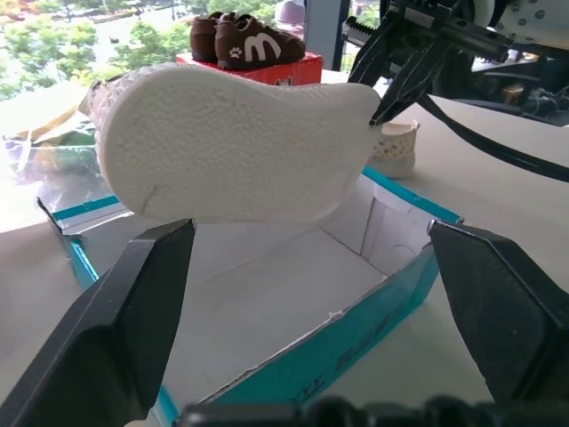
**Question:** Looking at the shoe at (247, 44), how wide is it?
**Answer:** Around 2.1 inches.

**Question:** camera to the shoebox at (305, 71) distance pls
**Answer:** Around 19.8 inches.

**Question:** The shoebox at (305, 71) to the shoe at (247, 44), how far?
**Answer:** Around 4.1 inches.

